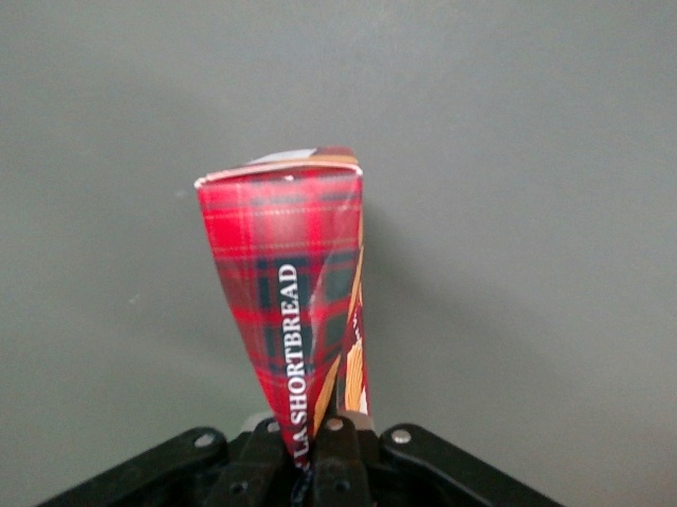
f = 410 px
1. Find which of the surface at x=87, y=113 and the red cookie box at pixel x=290, y=296 lies farther from the camera.
That would be the surface at x=87, y=113.
2. In this picture, how far from the camera is the surface at x=311, y=196?
Approximately 92 mm.
3. In this photo, does the surface at x=4, y=358 lie less than 700 mm from the point the shot was taken from? Answer yes or no.
Yes.
4. For the log: distance between the red cookie box at pixel x=290, y=296 and the surface at x=412, y=397?
Just about 318 mm.
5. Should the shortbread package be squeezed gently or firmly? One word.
Gently
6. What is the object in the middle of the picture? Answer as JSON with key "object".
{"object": "red tartan shortbread package"}
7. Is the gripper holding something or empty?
The gripper is holding a package.
